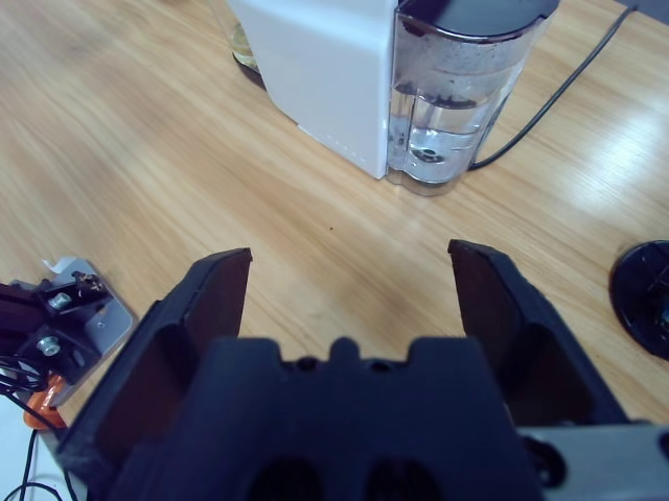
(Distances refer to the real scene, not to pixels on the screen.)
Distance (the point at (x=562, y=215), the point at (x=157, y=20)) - 61.7 cm
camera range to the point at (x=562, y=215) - 30.2 cm
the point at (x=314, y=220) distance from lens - 32.5 cm
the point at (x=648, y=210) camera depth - 29.5 cm
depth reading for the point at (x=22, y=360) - 25.5 cm
